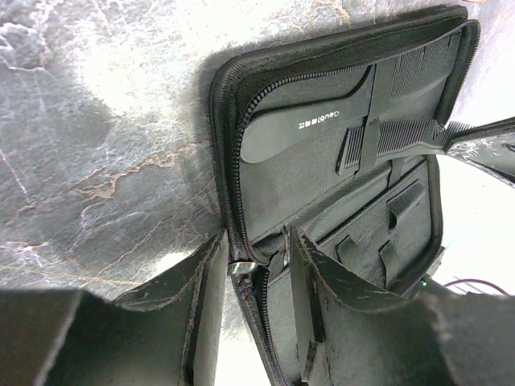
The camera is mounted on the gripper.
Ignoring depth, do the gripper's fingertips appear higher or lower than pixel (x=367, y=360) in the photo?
Higher.
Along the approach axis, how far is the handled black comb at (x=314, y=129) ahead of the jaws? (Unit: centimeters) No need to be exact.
Around 4 centimeters.
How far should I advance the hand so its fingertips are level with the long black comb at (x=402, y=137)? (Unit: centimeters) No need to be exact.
Around 9 centimeters.
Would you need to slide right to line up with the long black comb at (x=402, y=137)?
Yes.
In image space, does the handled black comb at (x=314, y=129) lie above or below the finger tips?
Above.
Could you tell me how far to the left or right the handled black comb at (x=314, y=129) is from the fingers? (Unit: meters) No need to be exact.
0.03 meters to the right.
